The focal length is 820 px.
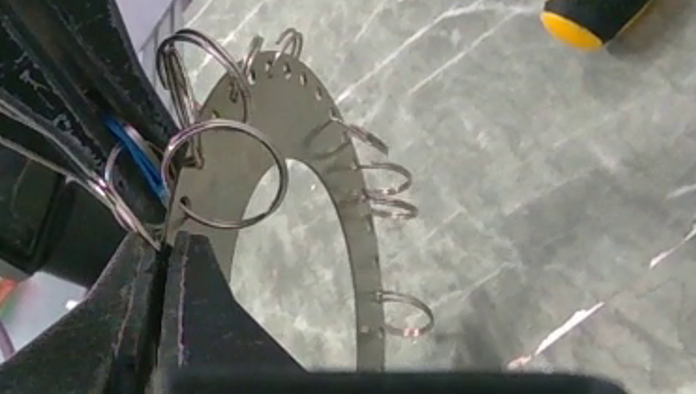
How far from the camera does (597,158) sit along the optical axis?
0.857 feet

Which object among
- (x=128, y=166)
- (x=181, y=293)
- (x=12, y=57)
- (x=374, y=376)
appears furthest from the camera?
(x=128, y=166)

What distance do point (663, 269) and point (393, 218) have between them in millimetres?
122

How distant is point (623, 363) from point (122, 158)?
5.68 inches

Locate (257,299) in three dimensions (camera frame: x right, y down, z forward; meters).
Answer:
(-0.045, 0.049, 0.397)

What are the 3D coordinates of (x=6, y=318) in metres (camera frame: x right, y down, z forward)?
(-0.340, 0.122, 0.776)

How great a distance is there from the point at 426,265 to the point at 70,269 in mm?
273

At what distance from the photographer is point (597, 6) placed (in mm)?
254

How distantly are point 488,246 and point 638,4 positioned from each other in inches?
3.47

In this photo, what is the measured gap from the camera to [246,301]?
406mm

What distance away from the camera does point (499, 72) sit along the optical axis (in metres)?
0.315

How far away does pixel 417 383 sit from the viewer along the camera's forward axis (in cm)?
3.5

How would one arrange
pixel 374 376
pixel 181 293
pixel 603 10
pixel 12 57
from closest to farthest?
pixel 374 376 → pixel 181 293 → pixel 12 57 → pixel 603 10

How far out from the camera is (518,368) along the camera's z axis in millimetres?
253

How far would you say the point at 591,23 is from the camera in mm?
255

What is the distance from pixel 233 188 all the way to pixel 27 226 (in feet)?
1.064

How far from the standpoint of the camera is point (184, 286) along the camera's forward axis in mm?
109

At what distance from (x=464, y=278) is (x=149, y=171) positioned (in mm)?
155

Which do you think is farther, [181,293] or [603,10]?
[603,10]

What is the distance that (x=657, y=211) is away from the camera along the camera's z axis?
0.238 metres

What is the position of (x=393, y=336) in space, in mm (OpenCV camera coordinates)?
(15, 50, 304)
